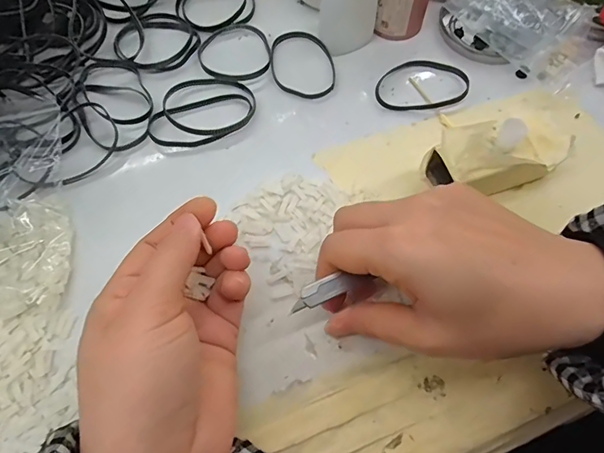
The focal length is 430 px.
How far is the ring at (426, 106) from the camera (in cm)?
32.3
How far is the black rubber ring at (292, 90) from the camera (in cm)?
33.2
